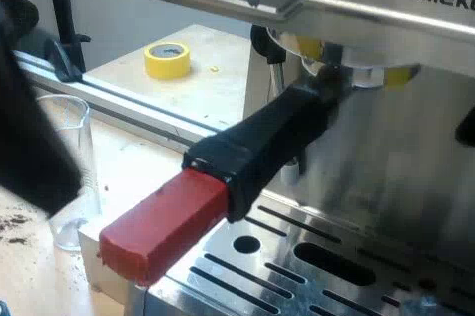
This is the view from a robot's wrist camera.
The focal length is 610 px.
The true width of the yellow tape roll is 55 mm.
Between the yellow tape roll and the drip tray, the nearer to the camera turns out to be the drip tray.
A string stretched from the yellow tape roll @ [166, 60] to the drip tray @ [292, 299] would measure 443 mm.
